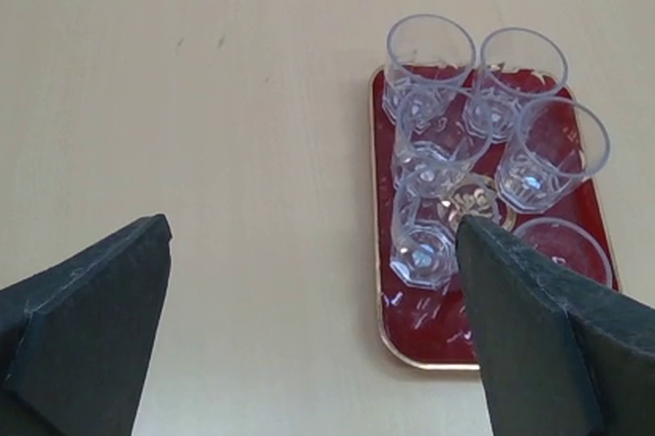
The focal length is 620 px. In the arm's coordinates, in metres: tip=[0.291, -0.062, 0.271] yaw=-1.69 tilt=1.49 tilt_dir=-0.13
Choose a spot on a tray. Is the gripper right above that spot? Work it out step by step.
Tray: at (422, 324)
Spot straight below the gripper: (286, 435)
Gap right in the image ≈ 0.084 m
Gap up in the image ≈ 0.066 m
Image right, in the arm's axes = (cos(yaw), sin(yaw)) = (cos(-1.69), sin(-1.69)) = (-0.119, -0.993)
Image up, in the arm's axes = (-sin(yaw), cos(yaw)) = (0.993, -0.119)
Move = gap right × image right + gap up × image up = 0.084 × (-0.119, -0.993) + 0.066 × (0.993, -0.119) = (0.056, -0.091) m
New position = tip + move = (0.291, -0.062) + (0.056, -0.091) = (0.347, -0.153) m
Distance to move = √(0.056² + (-0.091)²) = 0.107 m
Lined up (within 0.02 m)? 0.107 ≥ 0.02, so no
